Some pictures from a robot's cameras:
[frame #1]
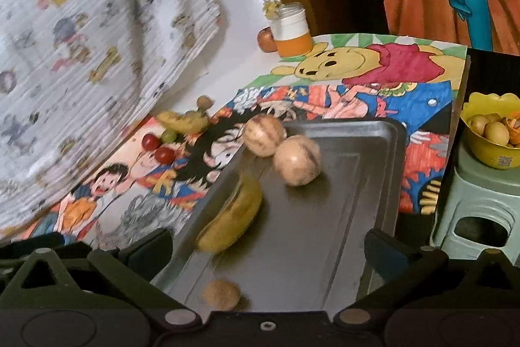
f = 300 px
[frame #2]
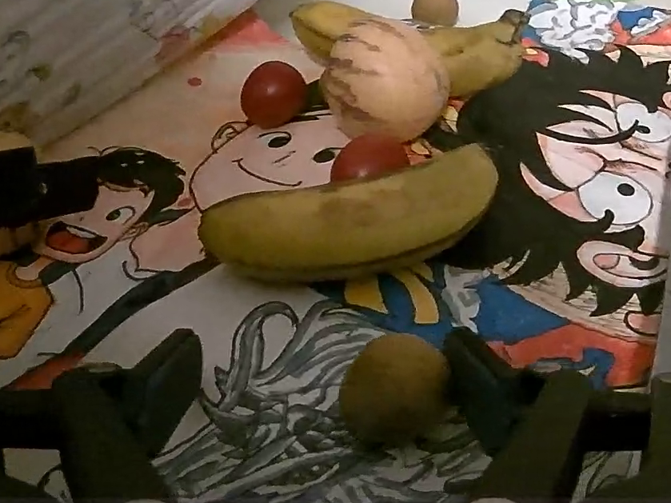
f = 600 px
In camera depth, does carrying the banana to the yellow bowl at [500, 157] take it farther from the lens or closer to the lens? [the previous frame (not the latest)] Farther
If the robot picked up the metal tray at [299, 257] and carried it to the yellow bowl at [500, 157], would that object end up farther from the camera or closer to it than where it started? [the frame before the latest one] Farther
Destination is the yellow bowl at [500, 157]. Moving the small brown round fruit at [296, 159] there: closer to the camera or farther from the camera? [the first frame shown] Farther
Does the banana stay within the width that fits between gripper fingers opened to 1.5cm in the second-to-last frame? No
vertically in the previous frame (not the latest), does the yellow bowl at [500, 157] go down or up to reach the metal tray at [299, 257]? Down
